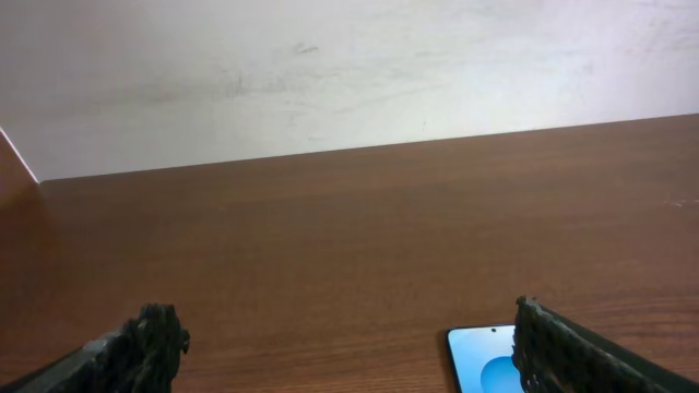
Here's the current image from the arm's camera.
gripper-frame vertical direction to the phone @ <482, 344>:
down
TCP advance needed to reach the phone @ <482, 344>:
11.9 centimeters
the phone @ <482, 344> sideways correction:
right: 9.9 centimeters
